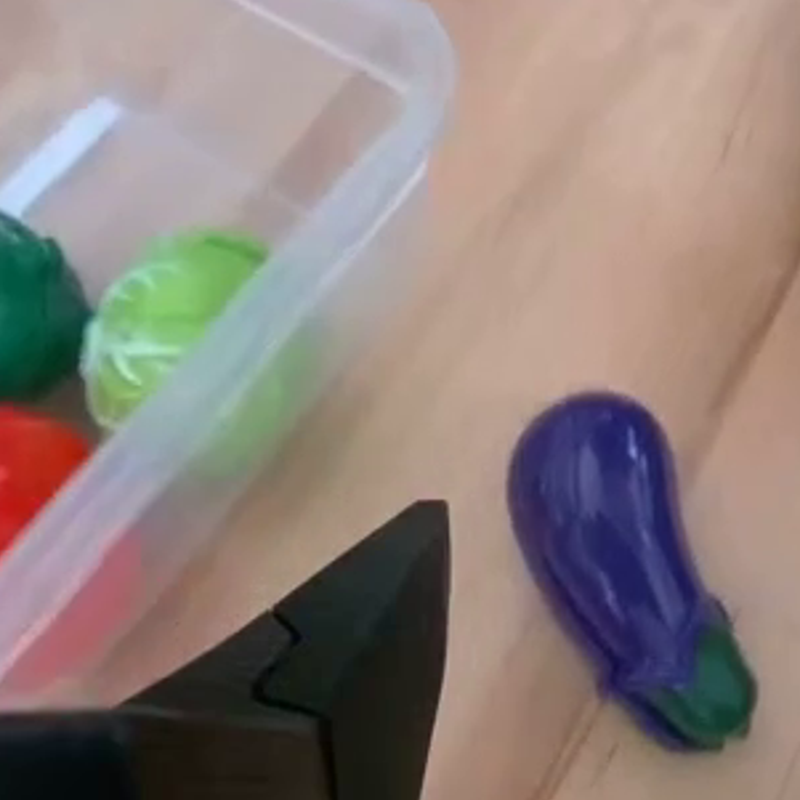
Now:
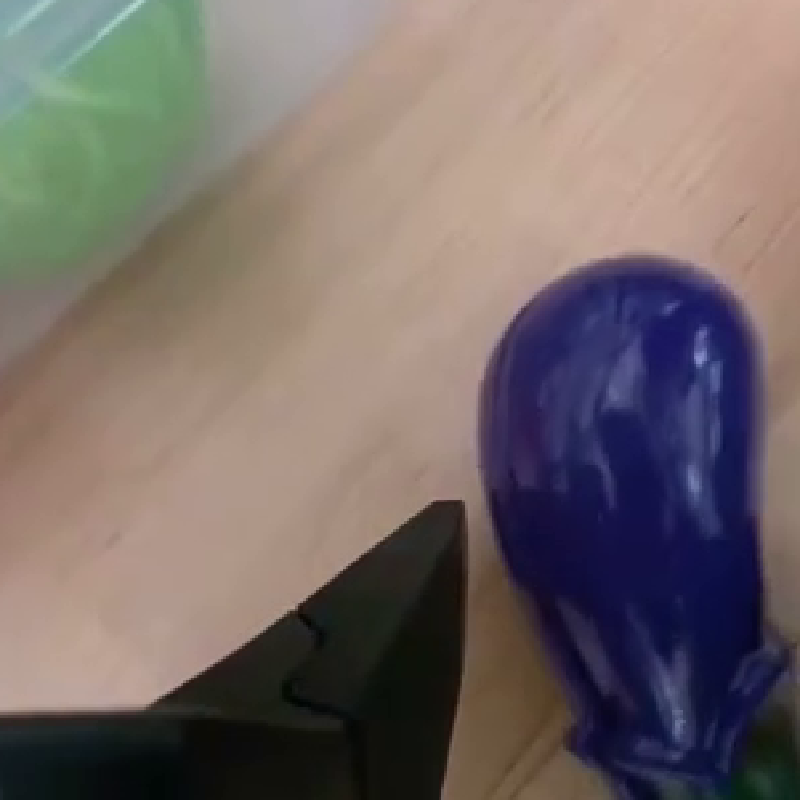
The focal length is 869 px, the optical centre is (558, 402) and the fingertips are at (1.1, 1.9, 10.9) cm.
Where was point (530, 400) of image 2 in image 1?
[536, 492]
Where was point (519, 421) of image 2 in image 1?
[533, 507]
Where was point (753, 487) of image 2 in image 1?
[679, 522]
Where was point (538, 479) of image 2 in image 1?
[554, 540]
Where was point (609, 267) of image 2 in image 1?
[566, 401]
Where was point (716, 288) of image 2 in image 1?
[633, 403]
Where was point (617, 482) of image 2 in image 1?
[598, 530]
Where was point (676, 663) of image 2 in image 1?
[652, 624]
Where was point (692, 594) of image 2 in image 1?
[657, 590]
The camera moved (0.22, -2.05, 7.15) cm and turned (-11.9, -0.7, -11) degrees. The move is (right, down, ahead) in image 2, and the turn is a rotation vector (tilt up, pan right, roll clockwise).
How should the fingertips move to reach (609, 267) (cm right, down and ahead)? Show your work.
In image 1: (566, 401)
Lens distortion: small
With the camera's turn undone = (566, 401) rotated by (11.9, 0.7, 11) degrees = (595, 222)
Shift in y = 222 − 267 = -45 px
Pixels from centre = 222 − 402 = -180 px
Depth = (focal length × move down − pixels from centre × move ahead) ÷ shift = (869 × (-2.05) − (-180) × 7.15) ÷ (-45) = (-1781.45 − (-1287)) ÷ (-45) = -494.45 ÷ (-45) = 11.0 cm
Right of the camera = (x − centre x) × depth ÷ focal length = (609 − 558) × 11.0 ÷ 869 = 0.6 cm
Down from the camera = (y − centre y) × depth ÷ focal length = (267 − 402) × 11.0 ÷ 869 = -1.7 cm
From the fingertips = (right, down, depth) − fingertips = (0.6, -1.7, 11.0) − (1.1, 1.9, 10.9) = (-0.5, -3.6, 0.1) cm
Between the fingers? no
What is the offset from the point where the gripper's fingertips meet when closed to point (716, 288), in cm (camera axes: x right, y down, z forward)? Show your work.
In image 1: (633, 403)
Lens distortion: small
With the camera's turn undone = (633, 403) rotated by (11.9, 0.7, 11) degrees = (661, 237)
Shift in x = 661 − 716 = -55 px
Pixels from centre = 661 − 558 = 103 px
Depth = (focal length × move right − pixels from centre × move ahead) ÷ shift = (869 × 0.22 − 103 × 7.15) ÷ (-55) = (191.18 − 736.45) ÷ (-55) = -545.27 ÷ (-55) = 9.9 cm
Right of the camera = (x − centre x) × depth ÷ focal length = (716 − 558) × 9.9 ÷ 869 = 1.8 cm
Down from the camera = (y − centre y) × depth ÷ focal length = (288 − 402) × 9.9 ÷ 869 = -1.3 cm
From the fingertips = (right, down, depth) − fingertips = (1.8, -1.3, 9.9) − (1.1, 1.9, 10.9) = (0.7, -3.2, -1.0) cm
Between the fingers? no
